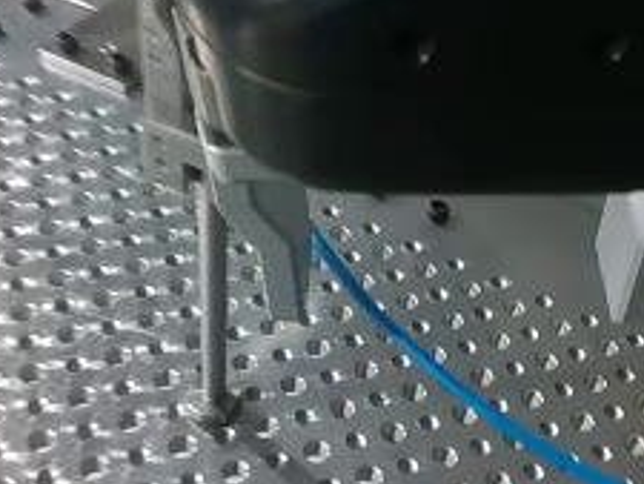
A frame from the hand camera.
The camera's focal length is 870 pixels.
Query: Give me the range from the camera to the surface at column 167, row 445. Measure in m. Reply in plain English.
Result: The surface at column 167, row 445 lies at roughly 0.296 m from the camera.
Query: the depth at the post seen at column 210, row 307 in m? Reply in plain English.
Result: The post seen at column 210, row 307 is at a depth of 0.267 m.
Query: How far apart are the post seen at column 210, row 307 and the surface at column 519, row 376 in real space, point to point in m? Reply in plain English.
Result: The distance of the post seen at column 210, row 307 from the surface at column 519, row 376 is about 0.128 m.
